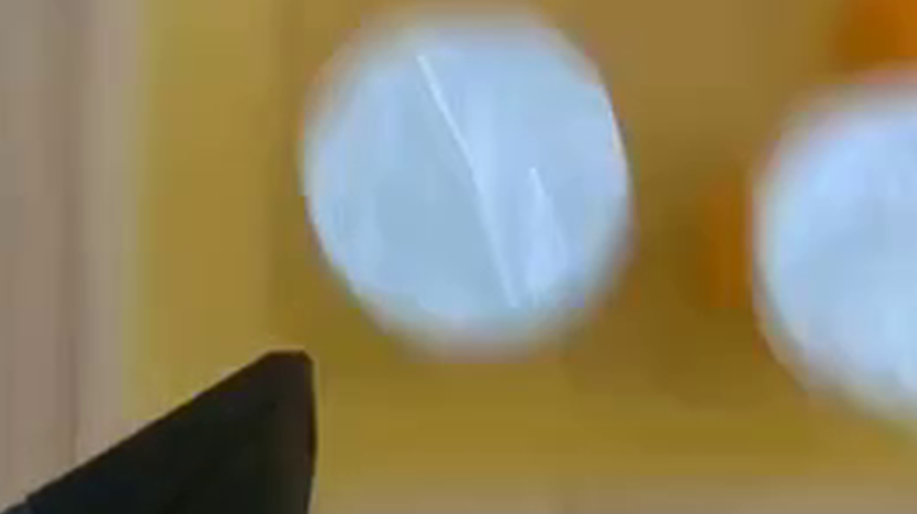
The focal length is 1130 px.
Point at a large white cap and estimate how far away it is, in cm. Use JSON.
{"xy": [463, 138], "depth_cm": 15.5}
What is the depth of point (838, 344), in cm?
15.6
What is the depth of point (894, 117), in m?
0.160
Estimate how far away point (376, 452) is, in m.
0.220
